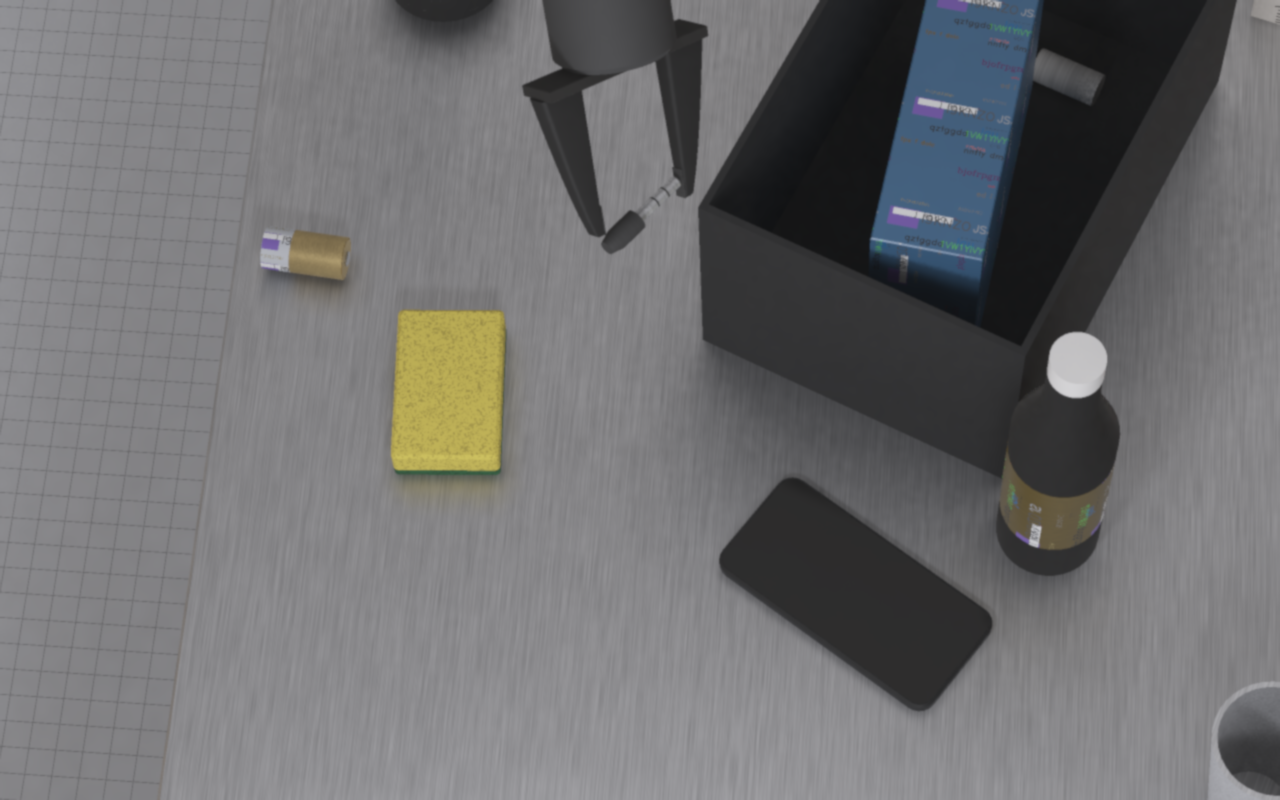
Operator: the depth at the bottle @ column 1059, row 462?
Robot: 6.5 ft
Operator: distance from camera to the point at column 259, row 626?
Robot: 6.9 ft
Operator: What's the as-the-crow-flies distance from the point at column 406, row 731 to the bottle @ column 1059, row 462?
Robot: 1.3 ft
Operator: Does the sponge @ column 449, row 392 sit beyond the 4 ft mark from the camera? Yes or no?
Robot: yes
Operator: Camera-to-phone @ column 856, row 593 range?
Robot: 6.9 ft
